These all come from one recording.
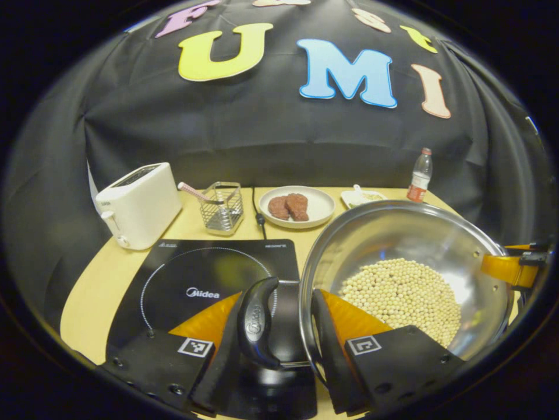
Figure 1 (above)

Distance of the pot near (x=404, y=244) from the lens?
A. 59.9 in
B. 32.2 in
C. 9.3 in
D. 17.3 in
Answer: C
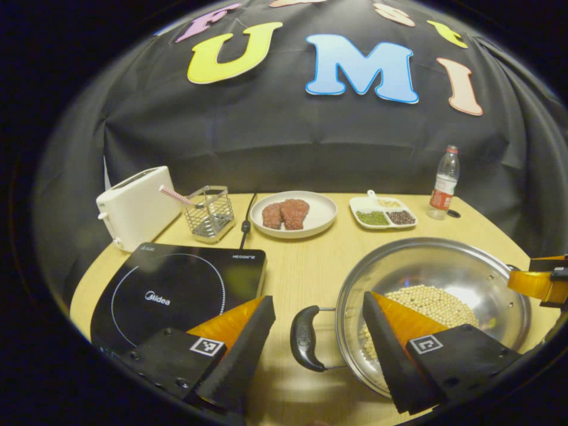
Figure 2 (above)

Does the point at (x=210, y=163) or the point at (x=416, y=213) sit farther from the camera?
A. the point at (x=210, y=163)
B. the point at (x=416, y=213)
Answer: A
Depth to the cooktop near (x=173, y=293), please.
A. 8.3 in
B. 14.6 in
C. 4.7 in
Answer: A
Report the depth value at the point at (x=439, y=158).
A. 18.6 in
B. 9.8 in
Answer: A
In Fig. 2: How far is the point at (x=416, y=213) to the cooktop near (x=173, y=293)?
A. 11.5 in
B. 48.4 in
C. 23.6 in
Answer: C
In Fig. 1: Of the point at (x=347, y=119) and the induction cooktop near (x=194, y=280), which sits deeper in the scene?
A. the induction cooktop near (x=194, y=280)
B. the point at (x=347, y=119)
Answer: B
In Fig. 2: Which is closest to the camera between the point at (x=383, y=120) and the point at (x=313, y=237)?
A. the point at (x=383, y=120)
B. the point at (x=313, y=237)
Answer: B
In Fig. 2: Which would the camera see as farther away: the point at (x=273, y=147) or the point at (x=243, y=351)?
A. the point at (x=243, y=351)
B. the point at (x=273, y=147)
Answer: B
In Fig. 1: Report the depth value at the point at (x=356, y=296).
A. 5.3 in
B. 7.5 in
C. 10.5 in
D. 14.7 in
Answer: B
